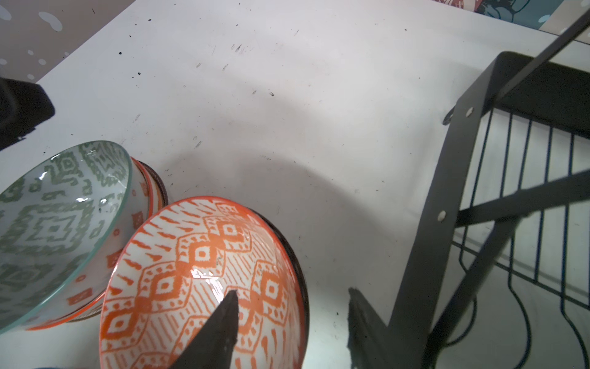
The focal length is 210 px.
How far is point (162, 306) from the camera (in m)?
0.14
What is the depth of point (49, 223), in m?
0.17
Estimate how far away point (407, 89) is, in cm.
25.9
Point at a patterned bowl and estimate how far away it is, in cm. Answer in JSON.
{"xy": [74, 208], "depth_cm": 17.5}
